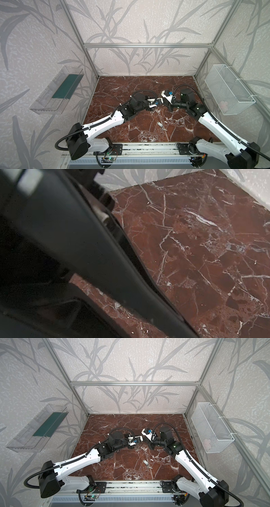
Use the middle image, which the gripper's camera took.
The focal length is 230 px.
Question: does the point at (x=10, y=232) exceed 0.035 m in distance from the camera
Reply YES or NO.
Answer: YES.

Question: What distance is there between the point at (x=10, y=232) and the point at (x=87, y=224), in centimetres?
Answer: 2.7 cm.

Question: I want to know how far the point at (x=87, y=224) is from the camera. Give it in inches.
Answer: 2.9 in.

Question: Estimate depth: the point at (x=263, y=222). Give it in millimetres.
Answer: 589 mm.

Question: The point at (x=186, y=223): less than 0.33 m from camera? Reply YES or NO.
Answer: NO.

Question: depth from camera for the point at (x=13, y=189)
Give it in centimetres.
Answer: 7.3 cm.

